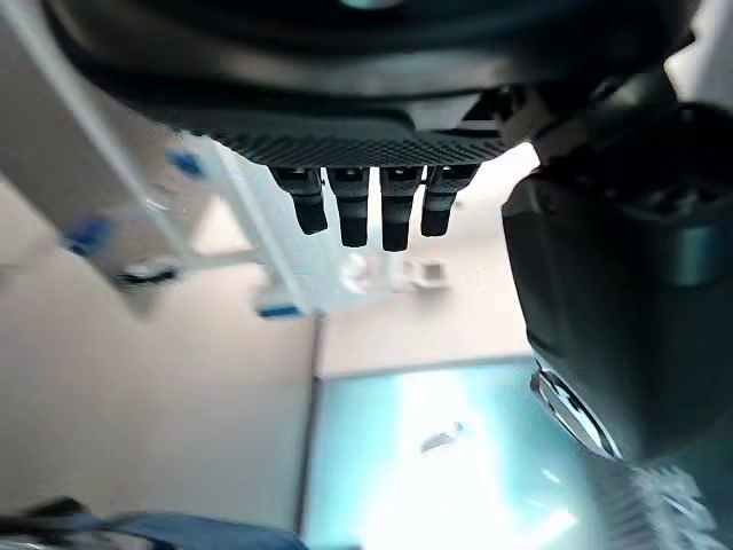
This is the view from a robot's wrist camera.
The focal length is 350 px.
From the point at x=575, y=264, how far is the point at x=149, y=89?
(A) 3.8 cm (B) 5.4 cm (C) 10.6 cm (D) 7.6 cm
D
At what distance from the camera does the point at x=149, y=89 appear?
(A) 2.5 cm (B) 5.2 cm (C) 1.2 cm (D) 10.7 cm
B
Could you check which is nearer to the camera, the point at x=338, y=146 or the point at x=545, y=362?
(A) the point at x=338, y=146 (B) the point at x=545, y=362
A
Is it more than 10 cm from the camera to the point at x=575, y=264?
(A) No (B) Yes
A
